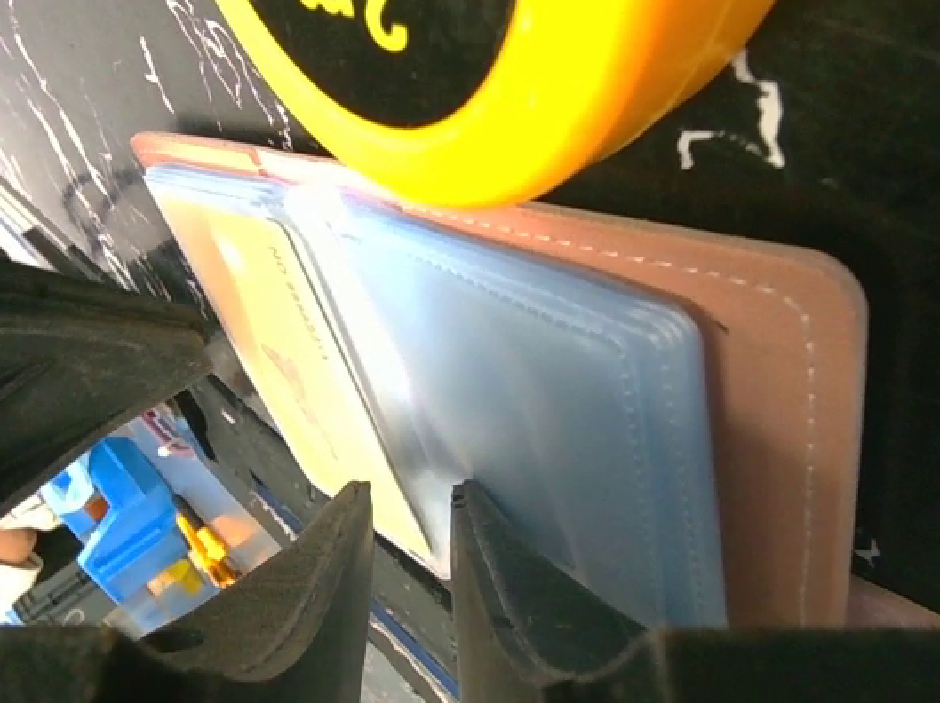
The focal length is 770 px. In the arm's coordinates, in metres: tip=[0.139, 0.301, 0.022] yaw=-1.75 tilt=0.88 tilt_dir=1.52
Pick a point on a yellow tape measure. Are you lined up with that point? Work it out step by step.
Yellow tape measure: at (471, 73)
Where the gripper would land if lowered straight down: (425, 482)
Offset right in the image: about 0.018 m
Offset up in the image: about 0.103 m
Image right, in the arm's axes = (cos(yaw), sin(yaw)) = (cos(-1.75), sin(-1.75)) = (-0.178, -0.984)
Image up, in the arm's axes = (-sin(yaw), cos(yaw)) = (0.984, -0.178)
Move = offset right * image right + offset up * image up = 0.018 * (-0.178, -0.984) + 0.103 * (0.984, -0.178) = (0.098, -0.036) m
Goal = tip + move = (0.139, 0.301) + (0.098, -0.036) = (0.237, 0.265) m
Distance to move = sqrt(0.098^2 + (-0.036)^2) = 0.104 m
Lined up (within 0.02 m)? 0.104 >= 0.02, so no
